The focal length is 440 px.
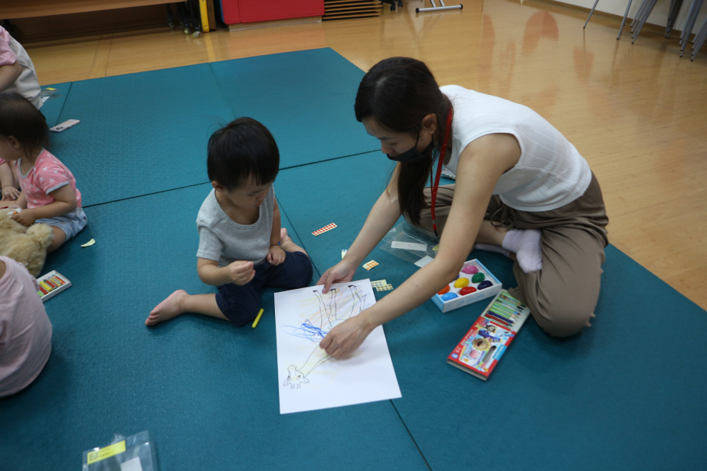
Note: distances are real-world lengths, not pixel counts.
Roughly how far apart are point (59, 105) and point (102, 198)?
1.44 metres

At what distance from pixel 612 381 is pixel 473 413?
0.39 metres

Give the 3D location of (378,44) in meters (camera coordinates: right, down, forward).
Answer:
(0.22, -1.74, 3.96)

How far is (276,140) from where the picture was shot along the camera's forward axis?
93.3 inches

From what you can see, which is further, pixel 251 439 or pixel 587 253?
pixel 587 253

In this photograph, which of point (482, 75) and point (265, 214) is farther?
point (482, 75)

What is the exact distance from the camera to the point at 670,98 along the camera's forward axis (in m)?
2.72

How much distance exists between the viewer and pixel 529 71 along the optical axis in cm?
325

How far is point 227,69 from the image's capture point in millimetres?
3430

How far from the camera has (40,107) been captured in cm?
279

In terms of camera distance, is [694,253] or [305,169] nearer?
[694,253]

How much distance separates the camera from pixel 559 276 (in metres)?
1.27

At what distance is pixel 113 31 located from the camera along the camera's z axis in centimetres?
468

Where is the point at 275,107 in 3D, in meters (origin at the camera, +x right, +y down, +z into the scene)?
(-0.49, -0.80, 2.74)

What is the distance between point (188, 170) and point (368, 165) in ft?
2.90

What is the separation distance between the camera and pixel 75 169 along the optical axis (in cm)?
221

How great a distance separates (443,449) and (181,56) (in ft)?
12.7

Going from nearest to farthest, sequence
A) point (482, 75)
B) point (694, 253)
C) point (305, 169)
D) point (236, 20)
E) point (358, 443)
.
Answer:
1. point (358, 443)
2. point (694, 253)
3. point (305, 169)
4. point (482, 75)
5. point (236, 20)

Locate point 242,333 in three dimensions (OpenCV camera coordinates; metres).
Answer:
(-0.34, 0.29, 1.32)

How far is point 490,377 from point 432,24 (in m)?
4.40

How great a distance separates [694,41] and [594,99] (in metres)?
1.44

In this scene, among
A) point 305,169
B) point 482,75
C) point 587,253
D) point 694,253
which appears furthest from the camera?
point 482,75

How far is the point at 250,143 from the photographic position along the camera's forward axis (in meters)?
1.08
